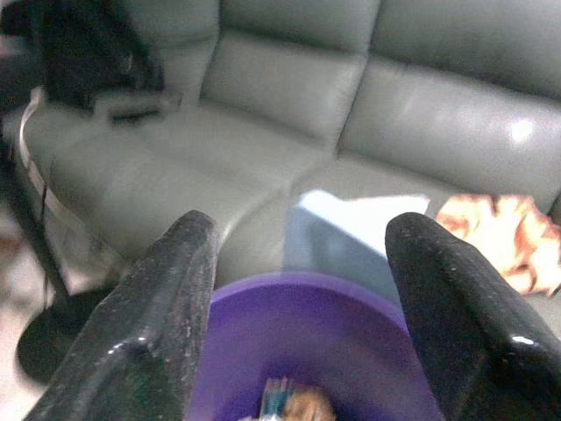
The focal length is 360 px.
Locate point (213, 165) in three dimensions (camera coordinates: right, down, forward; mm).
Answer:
(-159, -94, 833)

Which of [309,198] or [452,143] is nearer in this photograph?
[309,198]

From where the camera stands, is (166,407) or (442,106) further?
(442,106)

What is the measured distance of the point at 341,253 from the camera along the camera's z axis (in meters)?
0.382

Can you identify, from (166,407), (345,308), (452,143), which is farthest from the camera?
(452,143)

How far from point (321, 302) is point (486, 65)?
72.5 cm

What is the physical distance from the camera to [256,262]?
0.621 m

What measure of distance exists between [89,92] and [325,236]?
946 mm

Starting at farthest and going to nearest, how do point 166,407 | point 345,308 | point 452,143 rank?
point 452,143 → point 345,308 → point 166,407

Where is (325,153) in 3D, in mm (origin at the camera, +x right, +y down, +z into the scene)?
(115, -137, 931)

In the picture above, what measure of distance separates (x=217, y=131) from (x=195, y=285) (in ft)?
2.980

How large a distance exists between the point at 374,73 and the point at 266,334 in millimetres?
723

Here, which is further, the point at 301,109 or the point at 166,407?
the point at 301,109

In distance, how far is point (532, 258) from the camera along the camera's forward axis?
0.579 metres

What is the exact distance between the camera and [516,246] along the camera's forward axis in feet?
2.021

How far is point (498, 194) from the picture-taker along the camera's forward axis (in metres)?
0.790

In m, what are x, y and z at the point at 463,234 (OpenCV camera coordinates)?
(0.334, 0.054, 0.654)

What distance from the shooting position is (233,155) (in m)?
0.861

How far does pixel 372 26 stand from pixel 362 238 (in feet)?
2.313

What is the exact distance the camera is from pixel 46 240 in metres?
0.745

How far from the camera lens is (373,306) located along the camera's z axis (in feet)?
1.140

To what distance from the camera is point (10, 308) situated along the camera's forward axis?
3.099ft

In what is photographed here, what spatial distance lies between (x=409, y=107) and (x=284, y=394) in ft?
2.222
